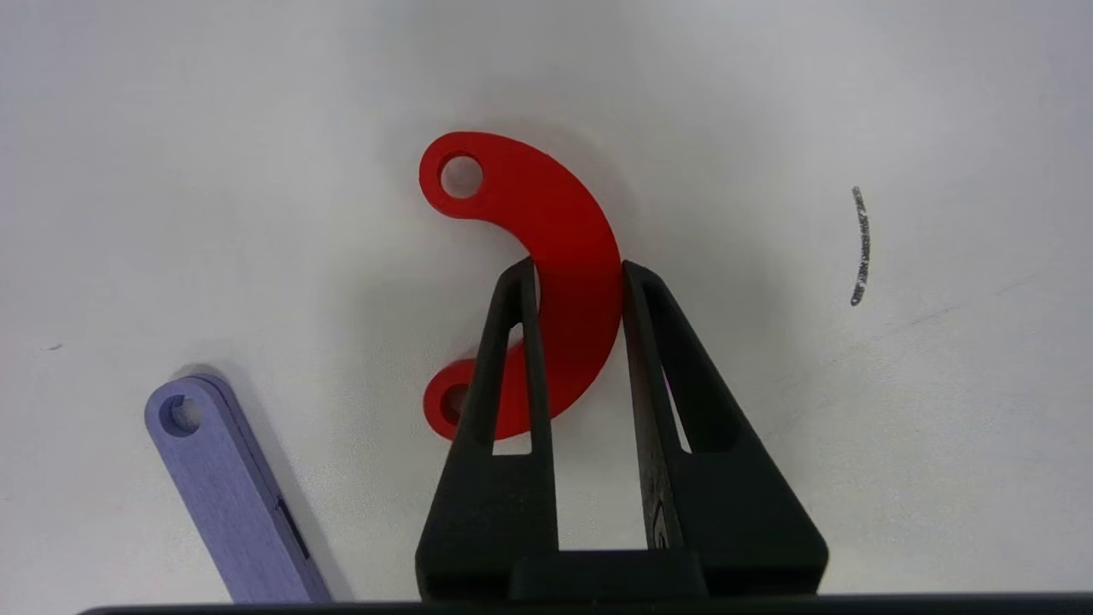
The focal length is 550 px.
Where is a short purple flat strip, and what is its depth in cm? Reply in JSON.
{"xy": [226, 494], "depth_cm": 13.0}
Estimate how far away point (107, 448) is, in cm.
13.7
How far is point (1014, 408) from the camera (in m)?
0.125
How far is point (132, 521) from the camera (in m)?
0.138
